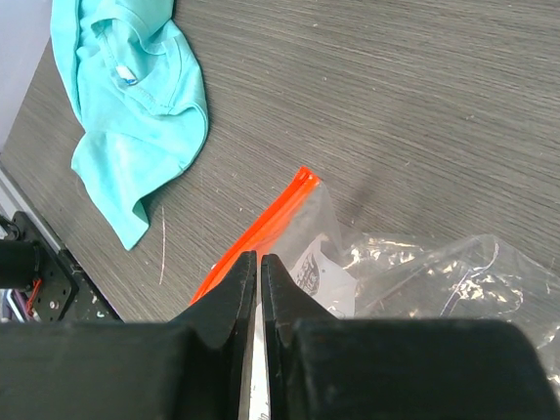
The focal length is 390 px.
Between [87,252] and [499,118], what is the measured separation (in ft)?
1.430

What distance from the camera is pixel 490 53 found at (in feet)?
0.843

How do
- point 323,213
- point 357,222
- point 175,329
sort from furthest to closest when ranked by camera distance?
point 357,222 > point 323,213 > point 175,329

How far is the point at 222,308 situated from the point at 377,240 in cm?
20.2

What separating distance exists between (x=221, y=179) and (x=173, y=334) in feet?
1.066

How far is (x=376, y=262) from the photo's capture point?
271mm

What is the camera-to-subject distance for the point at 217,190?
0.359 metres

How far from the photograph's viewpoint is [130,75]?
427mm

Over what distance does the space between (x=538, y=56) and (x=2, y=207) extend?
696 mm

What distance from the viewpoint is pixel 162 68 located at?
16.30 inches

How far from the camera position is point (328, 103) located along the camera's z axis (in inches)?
12.32

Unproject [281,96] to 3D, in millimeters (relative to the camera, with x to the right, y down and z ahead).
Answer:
(2, -100, 338)

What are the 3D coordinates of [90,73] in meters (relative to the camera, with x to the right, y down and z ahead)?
(-0.247, -0.177, 0.488)

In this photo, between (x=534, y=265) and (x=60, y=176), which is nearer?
(x=534, y=265)

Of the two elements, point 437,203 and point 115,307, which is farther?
point 115,307

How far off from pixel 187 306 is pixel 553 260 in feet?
0.925

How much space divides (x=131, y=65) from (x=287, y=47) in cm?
19.5

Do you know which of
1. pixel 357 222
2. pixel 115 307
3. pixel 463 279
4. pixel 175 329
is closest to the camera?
pixel 175 329

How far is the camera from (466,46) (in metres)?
0.265

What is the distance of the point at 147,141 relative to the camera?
413mm

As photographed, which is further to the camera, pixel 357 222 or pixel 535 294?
pixel 357 222

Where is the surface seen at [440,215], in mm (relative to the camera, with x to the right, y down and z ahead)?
(105, 4, 256)

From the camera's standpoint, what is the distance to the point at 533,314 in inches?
8.70
